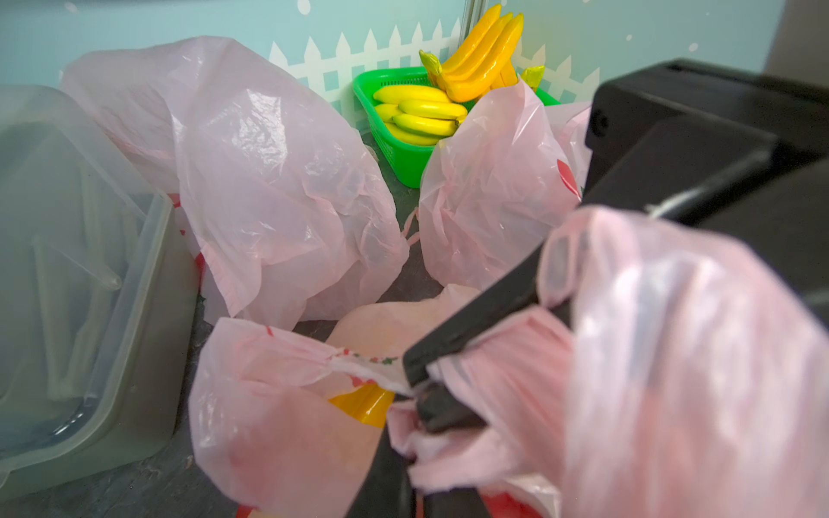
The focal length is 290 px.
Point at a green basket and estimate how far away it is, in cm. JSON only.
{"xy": [407, 157], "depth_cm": 44.9}
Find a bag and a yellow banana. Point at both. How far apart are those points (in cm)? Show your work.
Bag: at (229, 135), depth ≈ 21.4 cm
Yellow banana: at (390, 94), depth ≈ 55.9 cm
Difference in the image plane ≈ 22.1 cm
Depth difference = 55.9 − 21.4 = 34.5 cm
Distance = √(difference in the image plane² + depth difference²) = √(22.1² + 34.5²) = 41.0 cm
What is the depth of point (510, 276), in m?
0.060
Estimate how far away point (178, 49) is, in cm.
25.4
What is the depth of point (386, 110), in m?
0.556
